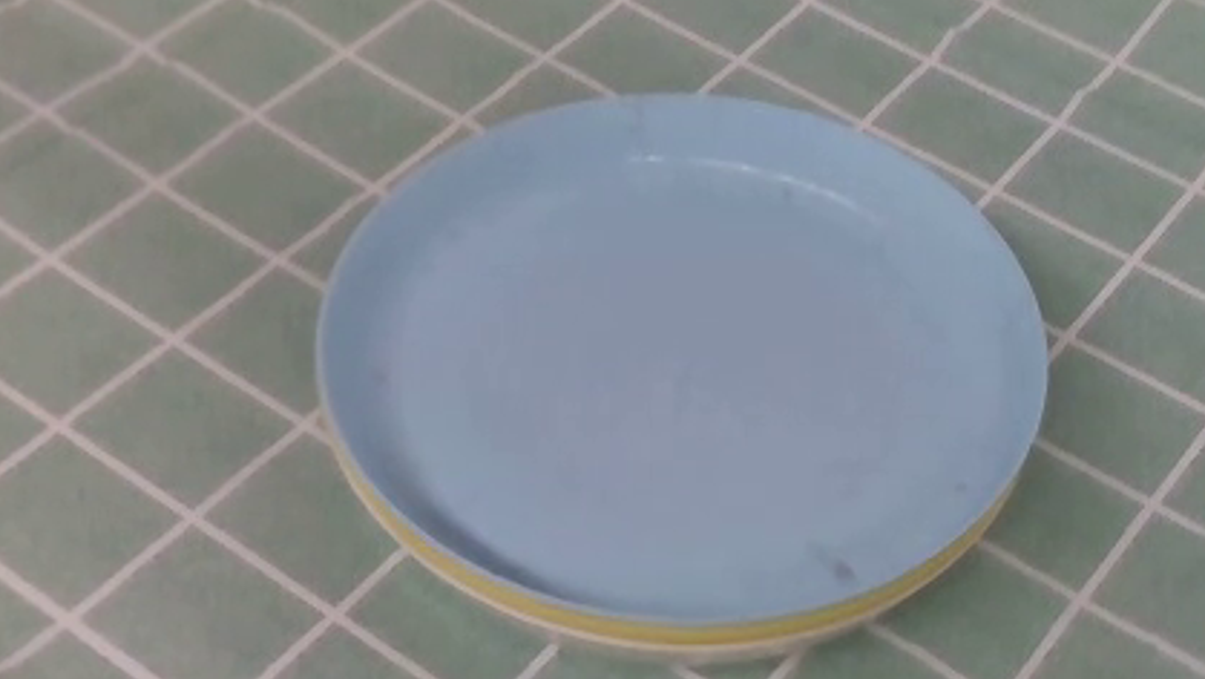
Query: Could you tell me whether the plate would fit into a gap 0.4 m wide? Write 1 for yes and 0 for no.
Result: 1
